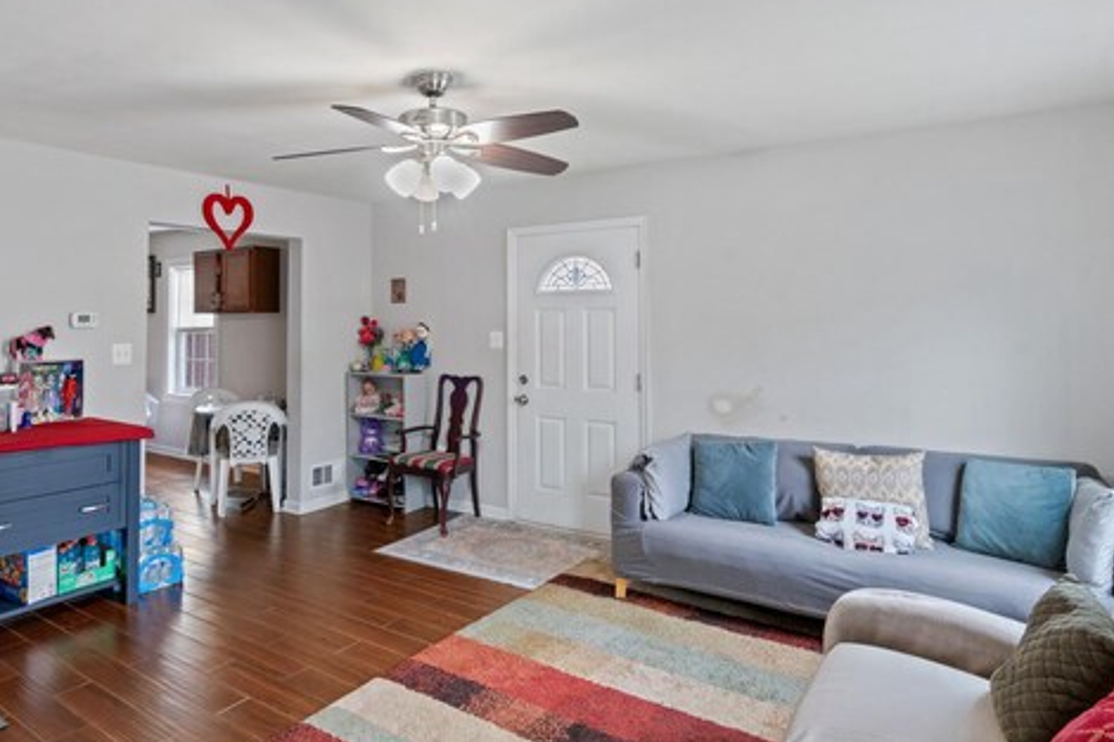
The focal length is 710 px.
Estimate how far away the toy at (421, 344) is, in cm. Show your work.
Edge pixels: (420, 321), (420, 372)
Real size ≈ 37.5 cm
Apparent size = 372 - 321 = 51 px
Depth = focal length * real size / apparent size = 710 * 37.5 / 51 = 522.1 cm
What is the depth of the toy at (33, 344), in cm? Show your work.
Edge pixels: (7, 356), (55, 335)
Real size ≈ 27.5 cm
Apparent size = sqrt((55 - 7)^2 + (356 - 335)^2) = 52 px
Depth = focal length * real size / apparent size = 710 * 27.5 / 52 = 375.5 cm
